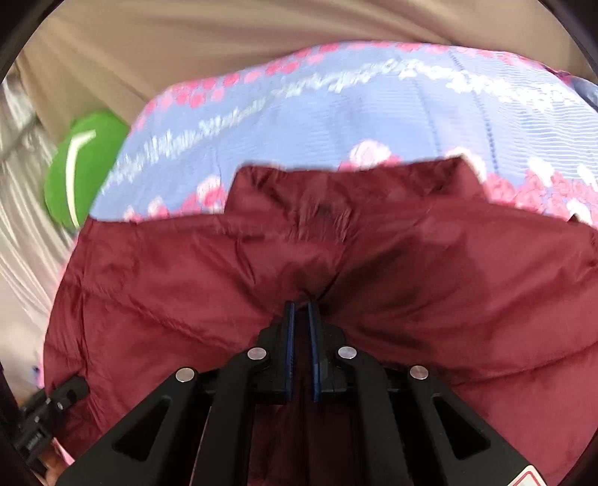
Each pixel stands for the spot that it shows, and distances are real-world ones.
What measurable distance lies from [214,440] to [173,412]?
0.055ft

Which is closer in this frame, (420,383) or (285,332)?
(420,383)

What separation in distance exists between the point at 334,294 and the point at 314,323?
2.9cm

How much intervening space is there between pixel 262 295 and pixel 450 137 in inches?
8.20

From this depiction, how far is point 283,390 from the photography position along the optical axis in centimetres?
6.2

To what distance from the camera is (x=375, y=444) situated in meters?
0.038

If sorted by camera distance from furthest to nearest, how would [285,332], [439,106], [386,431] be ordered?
[439,106], [285,332], [386,431]

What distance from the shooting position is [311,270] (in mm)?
124

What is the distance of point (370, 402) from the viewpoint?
0.051 meters

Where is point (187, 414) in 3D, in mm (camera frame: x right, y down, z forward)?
(-33, 47, 49)

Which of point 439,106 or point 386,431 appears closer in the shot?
point 386,431

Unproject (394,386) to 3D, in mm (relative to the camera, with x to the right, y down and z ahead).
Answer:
(31, 44, 62)

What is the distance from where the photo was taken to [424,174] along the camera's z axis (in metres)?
0.139

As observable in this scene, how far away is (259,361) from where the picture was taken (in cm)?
7.0

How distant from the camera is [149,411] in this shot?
45 millimetres

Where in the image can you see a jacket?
[168, 292]

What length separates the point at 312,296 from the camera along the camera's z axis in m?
0.125
